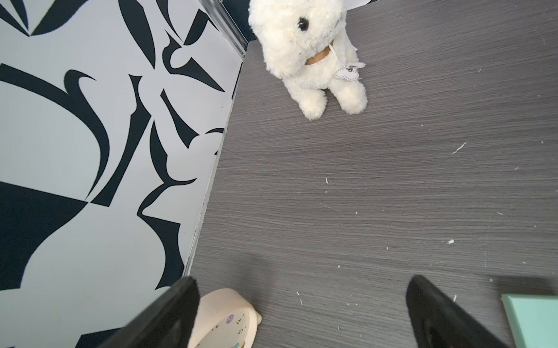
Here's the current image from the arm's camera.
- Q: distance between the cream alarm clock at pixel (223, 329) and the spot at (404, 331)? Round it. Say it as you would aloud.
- twenty-one centimetres
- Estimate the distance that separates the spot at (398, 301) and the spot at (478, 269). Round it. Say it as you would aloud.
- nine centimetres
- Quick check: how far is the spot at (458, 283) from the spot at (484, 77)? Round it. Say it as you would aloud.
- twenty-seven centimetres
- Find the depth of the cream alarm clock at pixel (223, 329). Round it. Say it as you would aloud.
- twenty-seven centimetres
